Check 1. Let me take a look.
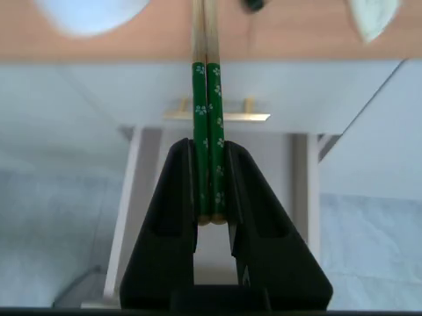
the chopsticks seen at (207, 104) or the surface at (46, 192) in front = The chopsticks seen at (207, 104).
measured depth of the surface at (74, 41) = 12.2 inches.
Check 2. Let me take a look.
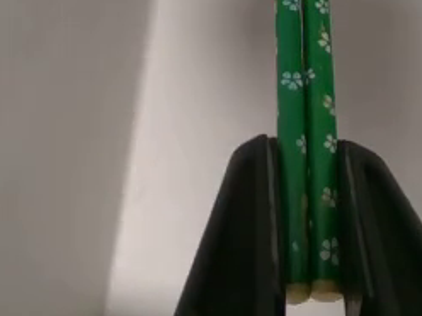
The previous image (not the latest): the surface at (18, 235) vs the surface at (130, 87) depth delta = 25.8 inches.
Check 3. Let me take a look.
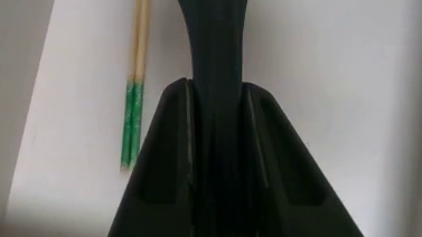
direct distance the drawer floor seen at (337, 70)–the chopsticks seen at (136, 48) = 6.5 inches.
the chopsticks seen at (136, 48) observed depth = 11.8 inches.
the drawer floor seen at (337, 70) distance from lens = 11.8 inches.
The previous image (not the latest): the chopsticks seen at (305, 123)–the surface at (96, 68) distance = 5.7 inches.
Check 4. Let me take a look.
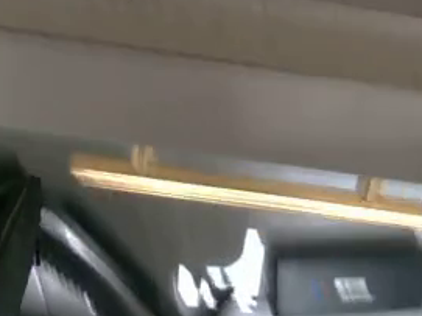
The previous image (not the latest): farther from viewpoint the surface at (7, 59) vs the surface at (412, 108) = The surface at (412, 108).
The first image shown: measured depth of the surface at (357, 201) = 37.6 inches.
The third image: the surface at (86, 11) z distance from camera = 11.9 inches.
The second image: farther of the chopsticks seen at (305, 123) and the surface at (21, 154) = The surface at (21, 154).
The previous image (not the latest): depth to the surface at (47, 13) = 11.6 inches.
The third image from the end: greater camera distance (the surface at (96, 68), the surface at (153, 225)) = The surface at (153, 225).
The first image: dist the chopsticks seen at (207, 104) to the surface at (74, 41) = 10.2 inches.
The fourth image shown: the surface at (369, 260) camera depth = 27.2 inches.
